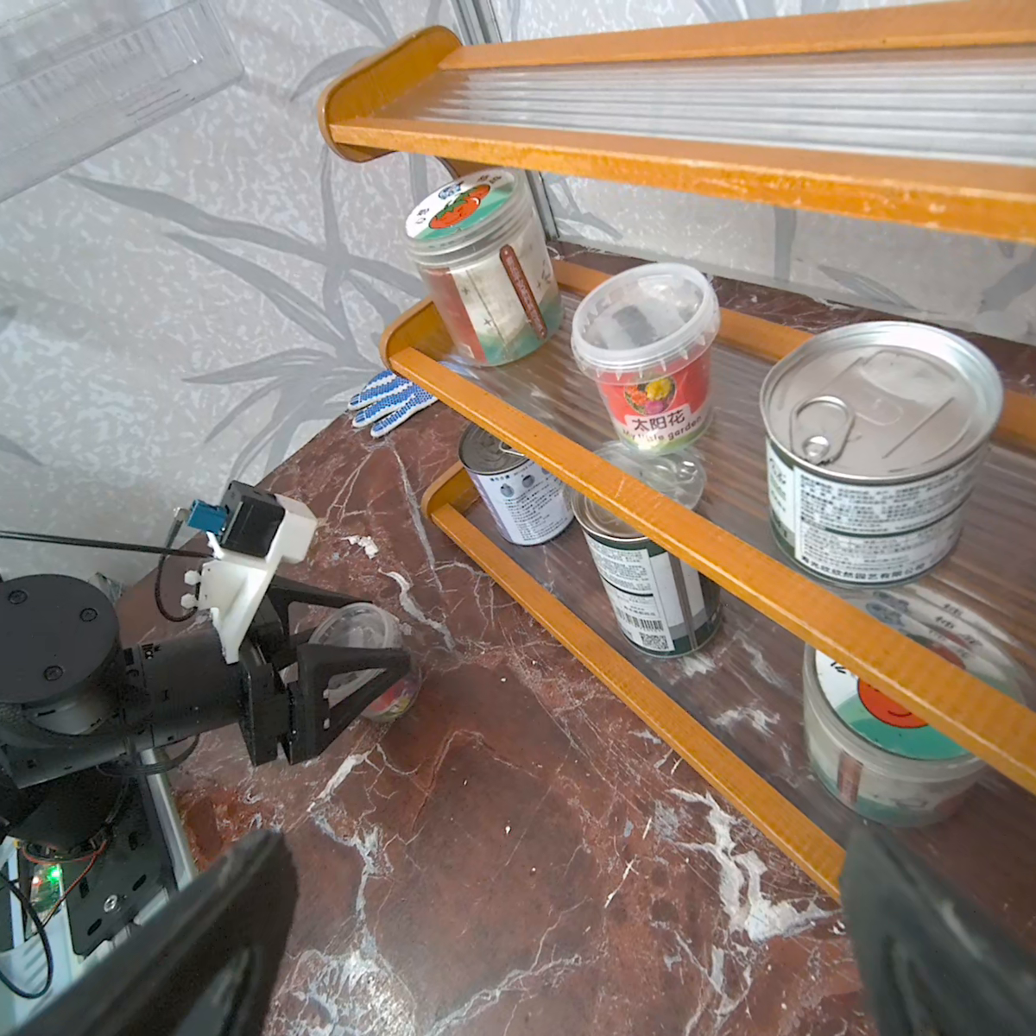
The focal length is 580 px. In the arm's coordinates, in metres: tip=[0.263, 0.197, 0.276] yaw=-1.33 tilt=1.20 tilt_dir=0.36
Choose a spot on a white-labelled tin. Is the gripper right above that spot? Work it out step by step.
White-labelled tin: pixel (886, 397)
Going straight down, the gripper lands at: (729, 1003)
Gap right in the image ≈ 0.101 m
Gap up in the image ≈ 0.145 m
Image right, in the arm's axes = (cos(yaw), sin(yaw)) = (cos(-1.33), sin(-1.33)) = (0.238, -0.971)
Image up, in the arm's axes = (-sin(yaw), cos(yaw)) = (0.971, 0.238)
Move = gap right · image right + gap up · image up = 0.101 · (0.238, -0.971) + 0.145 · (0.971, 0.238) = (0.165, -0.064) m
New position = tip + move = (0.263, 0.197) + (0.165, -0.064) = (0.428, 0.133) m
Distance to move = √(0.165² + (-0.064)²) = 0.177 m
Lined up (within 0.02 m)? 0.177 ≥ 0.02, so no
